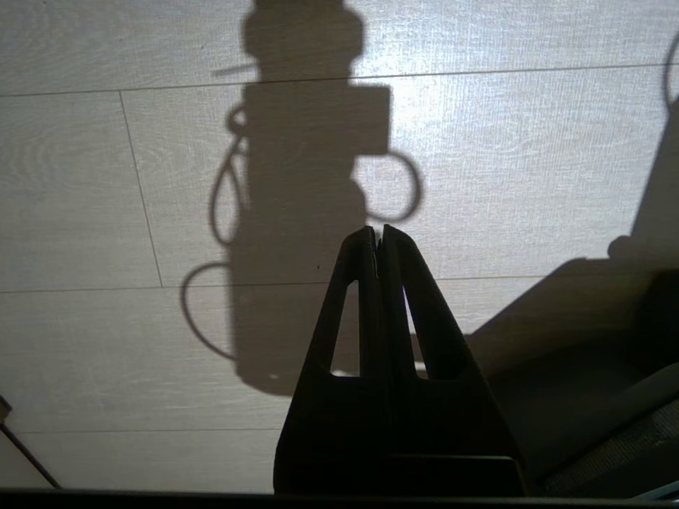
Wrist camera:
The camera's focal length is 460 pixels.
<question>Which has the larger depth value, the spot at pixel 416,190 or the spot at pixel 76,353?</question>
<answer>the spot at pixel 76,353</answer>
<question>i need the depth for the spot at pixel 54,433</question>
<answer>22.3 inches</answer>
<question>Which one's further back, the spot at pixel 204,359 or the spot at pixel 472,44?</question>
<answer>the spot at pixel 204,359</answer>
